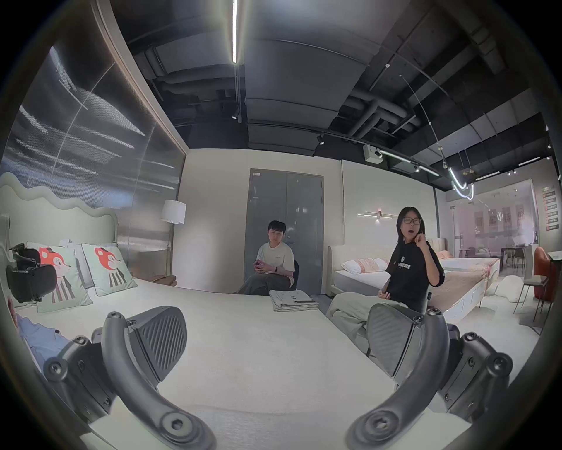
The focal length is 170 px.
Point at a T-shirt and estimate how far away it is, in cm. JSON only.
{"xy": [279, 257], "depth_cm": 185.0}
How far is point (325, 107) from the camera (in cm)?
186.5
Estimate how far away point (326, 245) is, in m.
3.049
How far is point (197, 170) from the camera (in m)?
2.871
